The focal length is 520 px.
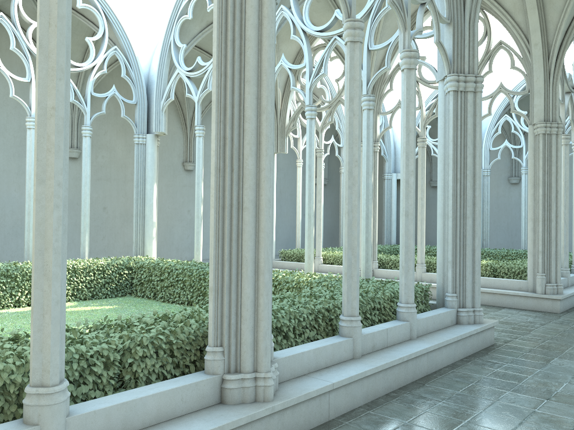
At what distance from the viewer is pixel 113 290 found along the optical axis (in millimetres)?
11591

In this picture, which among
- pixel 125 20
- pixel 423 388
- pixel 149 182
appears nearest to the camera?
pixel 423 388

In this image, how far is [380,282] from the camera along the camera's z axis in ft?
27.0

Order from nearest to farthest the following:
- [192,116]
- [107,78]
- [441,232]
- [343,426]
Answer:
[343,426] < [441,232] < [107,78] < [192,116]

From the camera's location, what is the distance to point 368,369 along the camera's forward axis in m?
5.17

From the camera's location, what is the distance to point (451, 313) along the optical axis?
24.5 feet

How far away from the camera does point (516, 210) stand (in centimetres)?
2388

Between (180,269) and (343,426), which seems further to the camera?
(180,269)

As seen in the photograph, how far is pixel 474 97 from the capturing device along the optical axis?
25.5ft

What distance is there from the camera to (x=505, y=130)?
2384 centimetres

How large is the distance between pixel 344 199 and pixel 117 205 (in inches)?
526

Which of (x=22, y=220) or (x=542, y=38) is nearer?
(x=542, y=38)

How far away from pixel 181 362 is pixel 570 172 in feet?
74.1

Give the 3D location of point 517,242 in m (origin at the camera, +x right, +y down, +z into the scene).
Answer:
(10.61, 1.29, 23.82)

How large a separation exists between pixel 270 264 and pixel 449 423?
7.40 feet

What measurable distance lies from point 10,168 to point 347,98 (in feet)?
41.6

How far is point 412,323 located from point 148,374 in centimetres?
361

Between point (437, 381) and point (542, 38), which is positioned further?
point (542, 38)

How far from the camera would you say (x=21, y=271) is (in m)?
10.1

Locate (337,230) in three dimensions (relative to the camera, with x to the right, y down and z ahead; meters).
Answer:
(2.67, 0.82, 27.09)

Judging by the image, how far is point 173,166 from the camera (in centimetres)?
1919

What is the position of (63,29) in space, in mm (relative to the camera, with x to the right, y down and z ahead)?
(-1385, -1149, 3175)

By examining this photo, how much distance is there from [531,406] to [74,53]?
15.2m
